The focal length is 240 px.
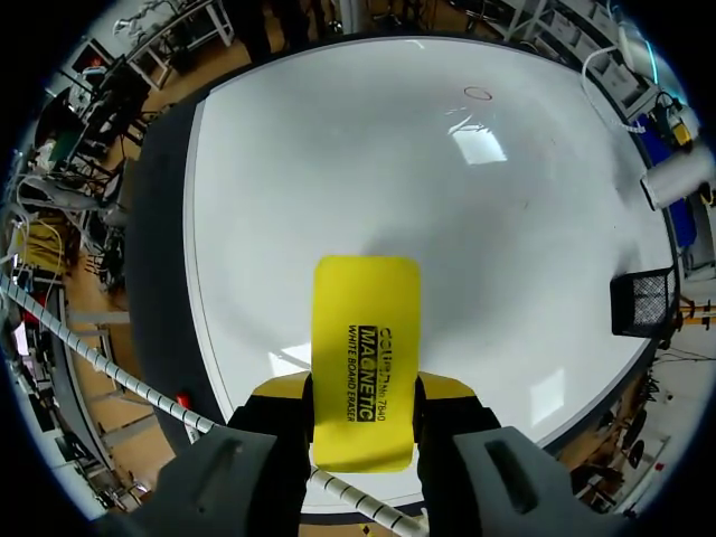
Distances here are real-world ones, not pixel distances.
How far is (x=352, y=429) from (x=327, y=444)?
0.050 ft

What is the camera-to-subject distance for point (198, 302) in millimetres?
189

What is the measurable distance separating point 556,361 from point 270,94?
1.457 feet

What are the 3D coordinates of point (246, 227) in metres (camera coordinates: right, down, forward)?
(-0.107, -0.042, 0.194)

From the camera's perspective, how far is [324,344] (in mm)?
92

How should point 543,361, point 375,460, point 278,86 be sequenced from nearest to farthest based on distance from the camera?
1. point 375,460
2. point 543,361
3. point 278,86

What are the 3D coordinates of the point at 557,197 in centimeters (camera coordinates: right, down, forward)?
(21.3, -8.4, 18.4)

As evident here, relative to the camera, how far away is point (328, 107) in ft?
0.673

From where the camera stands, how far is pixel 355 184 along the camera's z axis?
19.3cm

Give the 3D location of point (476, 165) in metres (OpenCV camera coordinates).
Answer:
(0.108, -0.105, 0.191)

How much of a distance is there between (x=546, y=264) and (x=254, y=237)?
0.275 m

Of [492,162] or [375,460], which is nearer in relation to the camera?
[375,460]

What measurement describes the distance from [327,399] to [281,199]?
0.171 meters

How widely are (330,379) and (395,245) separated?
0.124m

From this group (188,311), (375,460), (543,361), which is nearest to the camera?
(375,460)

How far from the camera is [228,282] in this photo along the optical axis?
18.9 cm

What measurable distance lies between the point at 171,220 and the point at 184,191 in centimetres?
3.7

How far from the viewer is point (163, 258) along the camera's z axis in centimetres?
19.9

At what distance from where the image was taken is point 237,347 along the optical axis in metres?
0.183

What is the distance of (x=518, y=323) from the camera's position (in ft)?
0.572

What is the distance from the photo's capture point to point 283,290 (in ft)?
0.611

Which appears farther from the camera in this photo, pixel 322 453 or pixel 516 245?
pixel 516 245

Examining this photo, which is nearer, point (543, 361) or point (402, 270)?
point (402, 270)
